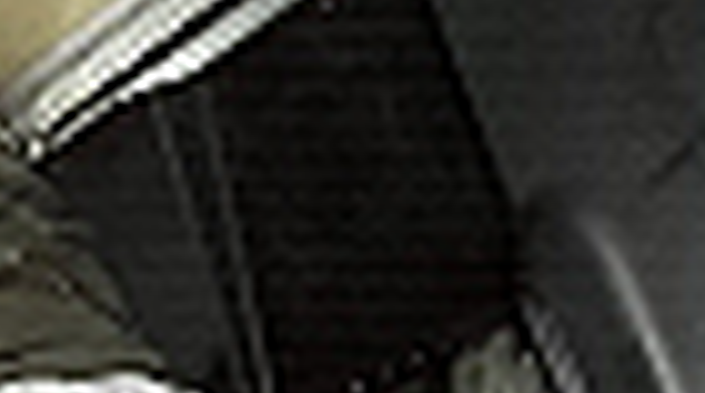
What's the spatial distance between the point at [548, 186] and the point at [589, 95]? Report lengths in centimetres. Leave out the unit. 4.6
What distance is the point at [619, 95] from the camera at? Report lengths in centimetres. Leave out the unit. 41.6
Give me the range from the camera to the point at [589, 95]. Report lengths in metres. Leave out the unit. 0.422
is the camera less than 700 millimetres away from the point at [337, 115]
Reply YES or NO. YES
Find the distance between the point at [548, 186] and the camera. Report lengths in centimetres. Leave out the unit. 42.6
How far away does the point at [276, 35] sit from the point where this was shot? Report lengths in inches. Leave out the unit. 21.2
